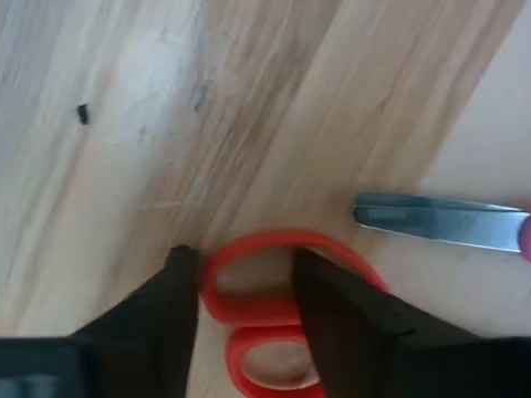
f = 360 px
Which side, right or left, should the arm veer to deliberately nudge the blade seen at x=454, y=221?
Right.
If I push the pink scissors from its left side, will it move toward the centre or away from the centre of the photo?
Away from the centre.
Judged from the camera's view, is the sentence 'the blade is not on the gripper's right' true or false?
False.
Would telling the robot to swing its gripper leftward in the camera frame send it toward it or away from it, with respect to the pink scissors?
Away from it.
